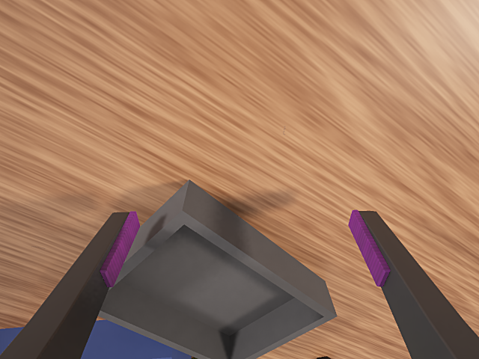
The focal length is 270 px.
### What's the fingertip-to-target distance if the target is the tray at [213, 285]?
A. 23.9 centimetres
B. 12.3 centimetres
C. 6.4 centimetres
C.

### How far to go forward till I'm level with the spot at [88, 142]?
1.7 centimetres

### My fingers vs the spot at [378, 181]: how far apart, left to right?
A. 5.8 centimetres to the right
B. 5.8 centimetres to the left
A.

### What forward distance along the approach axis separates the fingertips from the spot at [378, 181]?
2.1 centimetres

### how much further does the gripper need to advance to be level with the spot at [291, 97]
2.0 centimetres

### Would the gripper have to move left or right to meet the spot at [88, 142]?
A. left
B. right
A.

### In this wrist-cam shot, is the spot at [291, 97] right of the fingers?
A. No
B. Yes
B.

